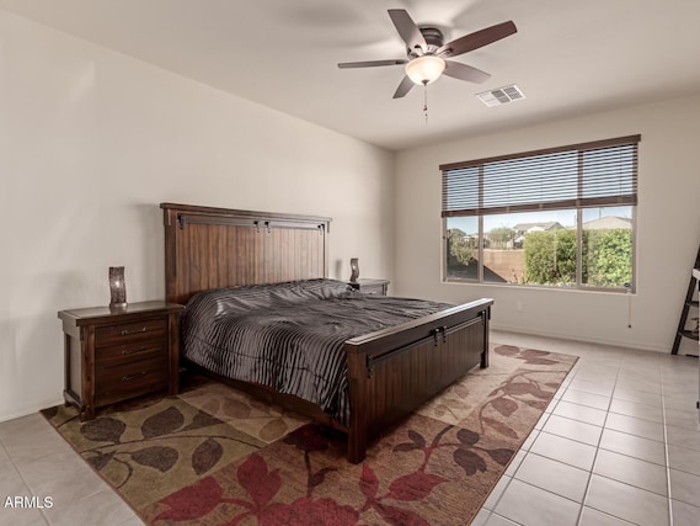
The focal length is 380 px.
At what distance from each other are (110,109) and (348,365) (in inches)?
116

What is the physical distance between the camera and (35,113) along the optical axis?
2.90 m

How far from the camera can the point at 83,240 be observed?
312cm

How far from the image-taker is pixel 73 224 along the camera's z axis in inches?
121

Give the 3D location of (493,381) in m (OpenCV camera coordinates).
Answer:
(1.29, 1.06, 3.41)

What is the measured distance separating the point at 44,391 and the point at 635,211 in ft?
20.1

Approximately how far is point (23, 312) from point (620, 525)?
3.83 metres

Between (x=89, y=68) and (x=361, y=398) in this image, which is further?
(x=89, y=68)

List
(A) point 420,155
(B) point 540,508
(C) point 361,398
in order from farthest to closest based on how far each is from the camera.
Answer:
(A) point 420,155
(C) point 361,398
(B) point 540,508

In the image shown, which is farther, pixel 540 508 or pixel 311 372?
pixel 311 372

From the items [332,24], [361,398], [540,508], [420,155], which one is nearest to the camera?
[540,508]

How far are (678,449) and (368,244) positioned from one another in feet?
14.5

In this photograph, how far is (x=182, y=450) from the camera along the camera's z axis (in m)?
2.29

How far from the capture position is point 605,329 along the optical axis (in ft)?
15.3

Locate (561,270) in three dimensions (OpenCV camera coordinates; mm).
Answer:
(2848, 100, 5098)

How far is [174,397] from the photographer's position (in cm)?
309

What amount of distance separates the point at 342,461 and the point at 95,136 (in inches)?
123

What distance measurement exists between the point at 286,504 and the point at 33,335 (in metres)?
2.40

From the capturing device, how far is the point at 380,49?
10.4ft

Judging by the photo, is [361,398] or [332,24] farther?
[332,24]

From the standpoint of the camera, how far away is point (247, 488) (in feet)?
6.30

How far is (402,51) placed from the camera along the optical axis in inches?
126

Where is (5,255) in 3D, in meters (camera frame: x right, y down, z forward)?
(-2.43, -0.05, 2.77)
